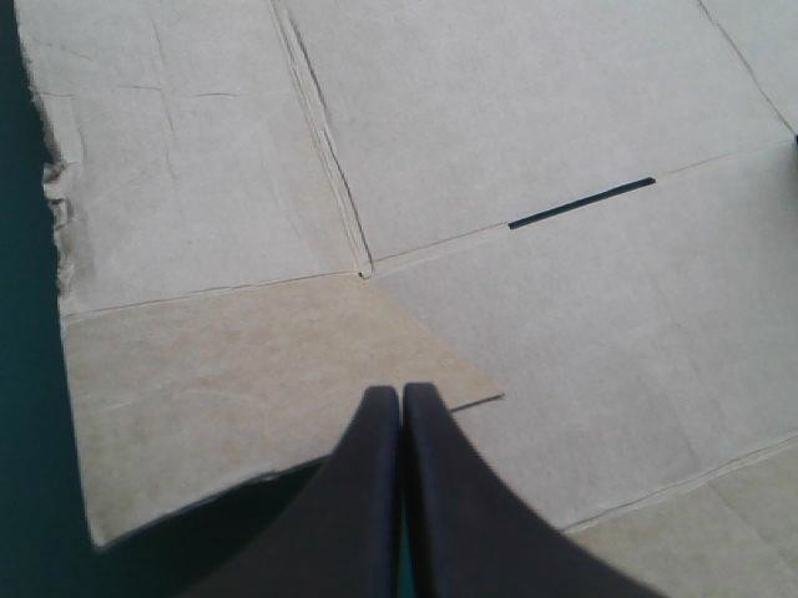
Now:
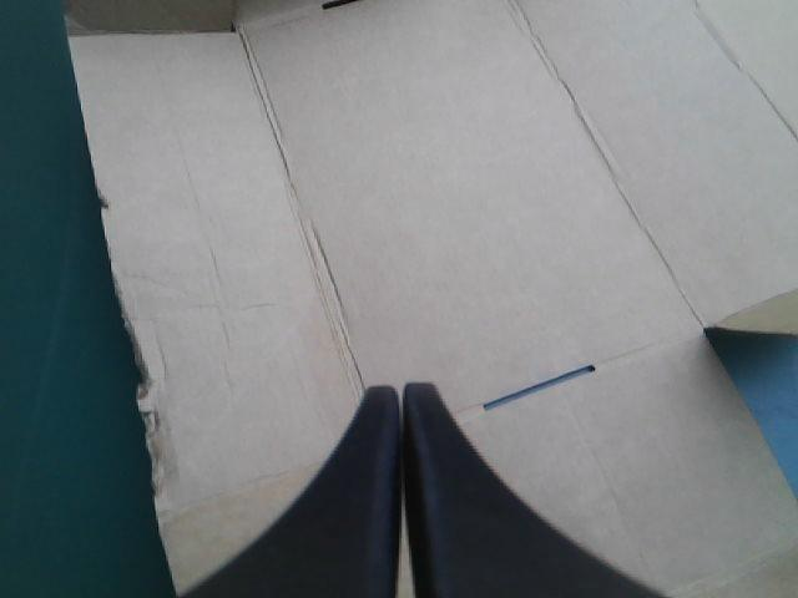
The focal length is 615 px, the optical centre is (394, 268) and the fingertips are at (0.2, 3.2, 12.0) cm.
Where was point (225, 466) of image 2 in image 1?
[161, 269]
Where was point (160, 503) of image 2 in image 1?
[66, 305]
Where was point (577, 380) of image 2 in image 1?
[633, 195]
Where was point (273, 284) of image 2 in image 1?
[236, 73]
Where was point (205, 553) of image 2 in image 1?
[120, 356]
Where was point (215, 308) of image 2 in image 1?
[156, 91]
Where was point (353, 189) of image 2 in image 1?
out of view
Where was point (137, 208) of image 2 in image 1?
out of view
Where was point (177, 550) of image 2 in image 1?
[82, 352]
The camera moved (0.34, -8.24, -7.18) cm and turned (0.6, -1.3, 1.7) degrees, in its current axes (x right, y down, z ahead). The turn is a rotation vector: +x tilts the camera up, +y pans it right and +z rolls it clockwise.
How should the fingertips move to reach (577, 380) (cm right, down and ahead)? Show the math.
Same point in image 1: (633, 195)
Lens distortion: small
Corrected for the turn = (633, 195) rotated by (-0.6, 1.3, -1.7) degrees = (647, 194)
Disparity in y = 194 - 380 = -186 px
Pixels from centre = 194 - 268 = -74 px
Depth = (focal length * move down - pixels from centre * move ahead) / disparity = (615 * (-8.24) - (-74) * (-7.18)) / (-186) = (-5067.6 - 531.32) / (-186) = -5598.92 / (-186) = 30.1 cm
Right of the camera = (x - centre x) * depth / focal length = (577 - 394) * 30.1 / 615 = 9.0 cm
Down from the camera = (y - centre y) * depth / focal length = (380 - 268) * 30.1 / 615 = 5.5 cm
Offset = (right, down, depth) - fingertips = (9.0, 5.5, 30.1) - (0.2, 3.2, 12.0) = (8.8, 2.3, 18.1) cm
Between the fingers? no
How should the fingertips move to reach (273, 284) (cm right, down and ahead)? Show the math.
Same point in image 1: (236, 73)
Lens distortion: small
Corrected for the turn = (236, 73) rotated by (-0.6, 1.3, -1.7) degrees = (246, 86)
Disparity in y = 86 - 284 = -198 px
Pixels from centre = 86 - 268 = -182 px
Depth = (focal length * move down - pixels from centre * move ahead) / disparity = (615 * (-8.24) - (-182) * (-7.18)) / (-198) = (-5067.6 - 1306.76) / (-198) = -6374.36 / (-198) = 32.2 cm
Right of the camera = (x - centre x) * depth / focal length = (273 - 394) * 32.2 / 615 = -6.3 cm
Down from the camera = (y - centre y) * depth / focal length = (284 - 268) * 32.2 / 615 = 0.8 cm
Offset = (right, down, depth) - fingertips = (-6.3, 0.8, 32.2) - (0.2, 3.2, 12.0) = (-6.5, -2.4, 20.2) cm
Between the fingers? no
